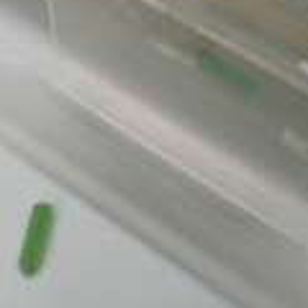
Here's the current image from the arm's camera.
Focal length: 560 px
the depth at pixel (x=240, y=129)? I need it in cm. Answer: Approximately 18.8 centimeters
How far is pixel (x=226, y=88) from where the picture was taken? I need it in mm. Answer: Approximately 171 millimeters
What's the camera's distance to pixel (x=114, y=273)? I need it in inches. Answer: Approximately 7.6 inches
